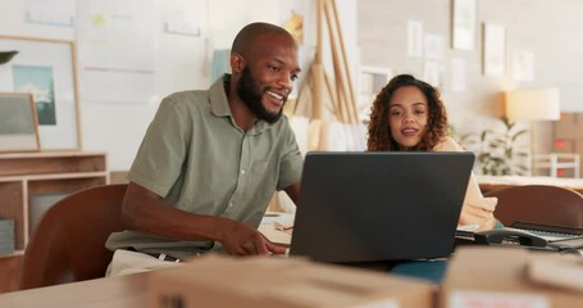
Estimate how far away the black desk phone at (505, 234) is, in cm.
164.1
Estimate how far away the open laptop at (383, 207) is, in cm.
132.6
